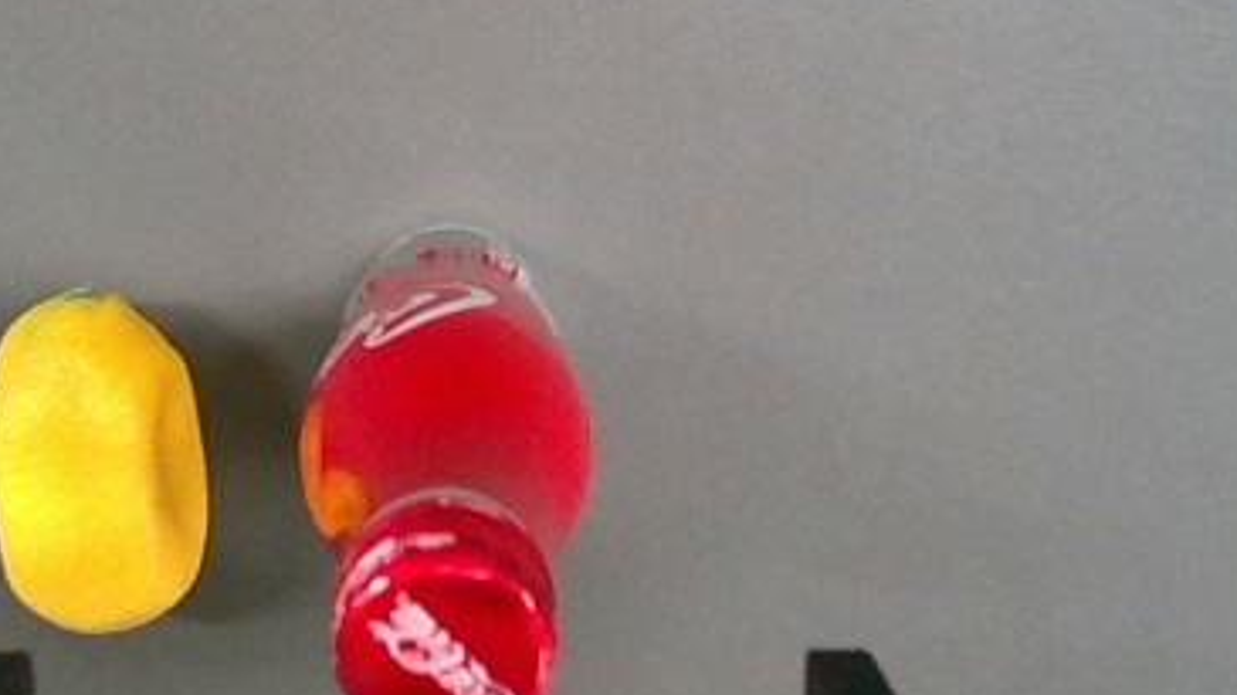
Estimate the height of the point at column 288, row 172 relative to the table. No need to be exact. 0 in
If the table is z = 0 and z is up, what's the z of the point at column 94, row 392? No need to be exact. 2 in
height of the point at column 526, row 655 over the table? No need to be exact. 7 in
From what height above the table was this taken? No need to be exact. 13 in
